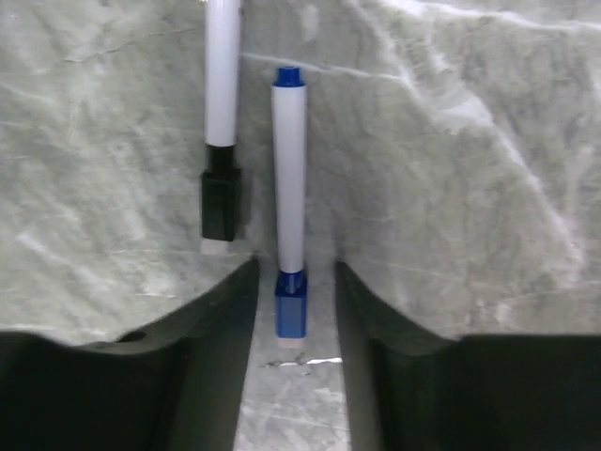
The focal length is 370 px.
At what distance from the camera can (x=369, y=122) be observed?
11.9 centimetres

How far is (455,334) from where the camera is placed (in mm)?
167

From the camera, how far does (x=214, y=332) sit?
8.3cm

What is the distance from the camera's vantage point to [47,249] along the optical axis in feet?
0.49

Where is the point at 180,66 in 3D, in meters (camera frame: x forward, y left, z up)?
(0.112, 0.039, 0.048)

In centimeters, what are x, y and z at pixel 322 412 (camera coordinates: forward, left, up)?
(20.0, -0.8, -10.3)

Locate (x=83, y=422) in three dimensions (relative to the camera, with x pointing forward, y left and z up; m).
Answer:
(0.042, 0.026, -0.023)

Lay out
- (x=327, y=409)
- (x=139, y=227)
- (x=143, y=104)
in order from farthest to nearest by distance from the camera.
1. (x=327, y=409)
2. (x=139, y=227)
3. (x=143, y=104)

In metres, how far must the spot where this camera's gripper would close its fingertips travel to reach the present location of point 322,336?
0.04

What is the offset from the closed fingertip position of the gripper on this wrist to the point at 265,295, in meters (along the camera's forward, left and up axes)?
(0.009, 0.013, -0.012)

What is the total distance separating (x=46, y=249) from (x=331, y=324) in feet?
0.41

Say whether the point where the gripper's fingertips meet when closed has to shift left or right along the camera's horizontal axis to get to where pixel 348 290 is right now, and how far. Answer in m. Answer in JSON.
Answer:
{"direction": "right", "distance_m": 0.017}

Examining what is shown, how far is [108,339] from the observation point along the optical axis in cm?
17.6

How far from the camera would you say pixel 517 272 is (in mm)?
148

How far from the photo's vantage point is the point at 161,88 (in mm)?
116

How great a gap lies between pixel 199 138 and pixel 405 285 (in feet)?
0.32

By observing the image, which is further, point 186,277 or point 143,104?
point 186,277

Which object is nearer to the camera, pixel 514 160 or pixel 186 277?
pixel 514 160

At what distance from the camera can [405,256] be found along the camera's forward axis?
14.6 cm

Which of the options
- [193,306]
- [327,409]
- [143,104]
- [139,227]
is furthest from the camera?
[327,409]

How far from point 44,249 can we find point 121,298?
0.04 m

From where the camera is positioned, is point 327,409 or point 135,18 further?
point 327,409

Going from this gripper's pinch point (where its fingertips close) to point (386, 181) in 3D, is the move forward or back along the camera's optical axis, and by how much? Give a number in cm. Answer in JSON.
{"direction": "back", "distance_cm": 2.0}

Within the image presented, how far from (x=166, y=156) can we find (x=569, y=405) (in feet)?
0.41

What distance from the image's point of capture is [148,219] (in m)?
0.14

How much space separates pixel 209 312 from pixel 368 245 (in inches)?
2.85
